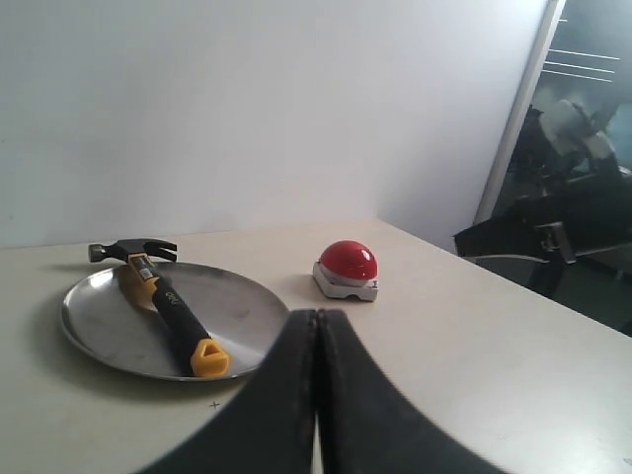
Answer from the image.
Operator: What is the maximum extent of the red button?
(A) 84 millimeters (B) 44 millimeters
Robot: A
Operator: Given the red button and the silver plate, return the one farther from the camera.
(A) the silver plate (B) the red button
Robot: B
